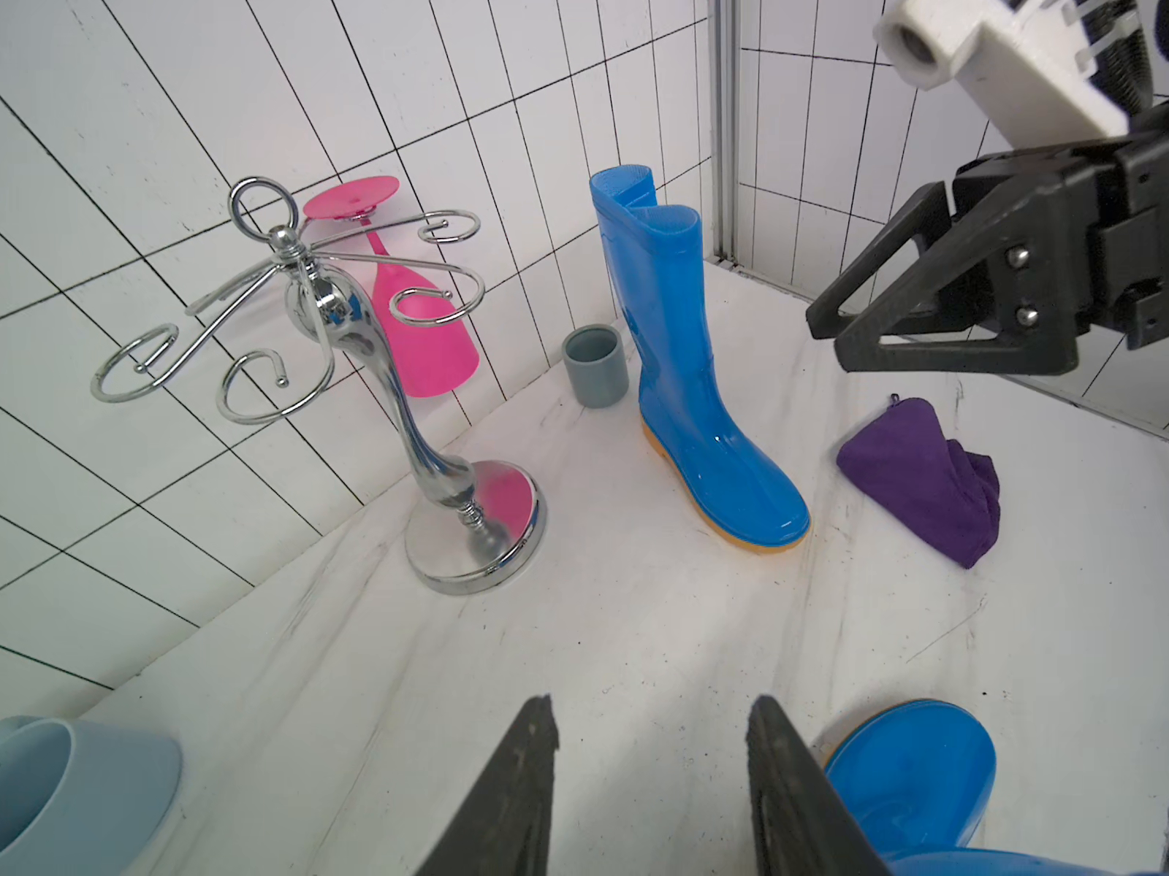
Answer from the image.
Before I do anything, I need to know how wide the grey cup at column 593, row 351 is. 6.8 cm
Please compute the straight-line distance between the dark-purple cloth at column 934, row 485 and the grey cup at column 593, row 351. 38.8 cm
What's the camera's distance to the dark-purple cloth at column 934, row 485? 45.1 cm
